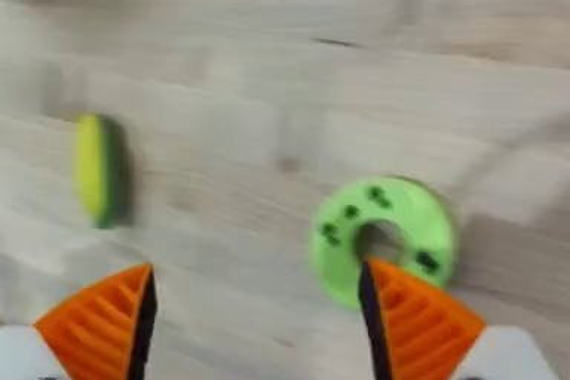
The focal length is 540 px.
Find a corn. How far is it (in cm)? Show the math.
Location: (97, 166)
Opposite edges: (99, 117), (106, 228)
Apparent size = sqrt((106 - 99)**2 + (228 - 117)**2) = 111 px
Physical size ~ 8.8 cm
Distance from the camera = focal length * physical size / apparent size = 540 * 8.8 / 111 = 42.8 cm
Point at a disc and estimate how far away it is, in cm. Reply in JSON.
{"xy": [383, 235], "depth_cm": 35.5}
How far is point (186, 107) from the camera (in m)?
0.41
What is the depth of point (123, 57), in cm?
43.5
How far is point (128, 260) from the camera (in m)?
0.45
